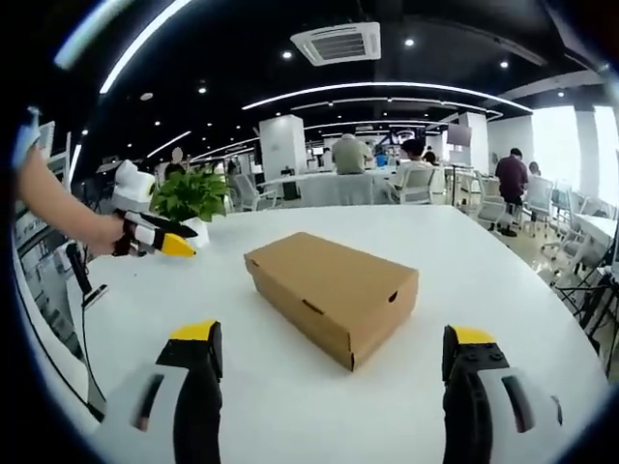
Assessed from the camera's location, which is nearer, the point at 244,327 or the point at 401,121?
the point at 244,327

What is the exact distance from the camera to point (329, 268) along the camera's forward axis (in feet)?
1.038

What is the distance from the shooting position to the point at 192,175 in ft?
2.165

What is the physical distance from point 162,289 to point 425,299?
0.678 m

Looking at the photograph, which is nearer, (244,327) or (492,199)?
(244,327)

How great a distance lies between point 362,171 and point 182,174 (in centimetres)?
240.9

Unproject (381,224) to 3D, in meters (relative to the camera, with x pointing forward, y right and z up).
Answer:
(0.765, 0.218, 0.044)

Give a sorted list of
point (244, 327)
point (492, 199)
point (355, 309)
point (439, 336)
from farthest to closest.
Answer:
point (492, 199) > point (244, 327) > point (439, 336) > point (355, 309)

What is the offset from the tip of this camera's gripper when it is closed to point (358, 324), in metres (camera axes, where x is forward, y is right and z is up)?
(0.075, 0.025, -0.039)

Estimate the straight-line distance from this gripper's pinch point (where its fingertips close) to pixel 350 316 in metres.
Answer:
0.090

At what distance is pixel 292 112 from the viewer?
17.310 ft

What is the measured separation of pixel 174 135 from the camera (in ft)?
13.636

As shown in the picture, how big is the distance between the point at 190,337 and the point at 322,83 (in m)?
4.886

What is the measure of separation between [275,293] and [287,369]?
132 millimetres

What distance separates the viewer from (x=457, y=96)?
11.974ft

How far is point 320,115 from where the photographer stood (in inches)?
232.52

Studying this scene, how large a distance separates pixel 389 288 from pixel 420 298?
15.4cm

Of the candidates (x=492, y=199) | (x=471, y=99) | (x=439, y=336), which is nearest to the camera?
(x=439, y=336)

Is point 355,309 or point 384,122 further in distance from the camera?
point 384,122

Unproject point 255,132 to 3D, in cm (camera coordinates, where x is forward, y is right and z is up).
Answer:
(554.5, -216.4, 324.6)

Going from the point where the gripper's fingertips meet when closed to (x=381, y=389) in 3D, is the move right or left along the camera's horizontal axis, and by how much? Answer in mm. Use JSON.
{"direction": "right", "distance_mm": 60}

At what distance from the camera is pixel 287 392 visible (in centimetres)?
20.3

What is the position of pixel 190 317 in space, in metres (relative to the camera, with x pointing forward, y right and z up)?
(0.342, -0.289, -0.175)

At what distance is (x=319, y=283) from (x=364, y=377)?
0.483 ft

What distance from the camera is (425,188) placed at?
226.7 centimetres

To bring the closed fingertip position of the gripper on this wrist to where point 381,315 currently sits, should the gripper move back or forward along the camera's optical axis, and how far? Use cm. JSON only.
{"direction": "forward", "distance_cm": 10.3}

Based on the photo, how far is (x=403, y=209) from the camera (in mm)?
952
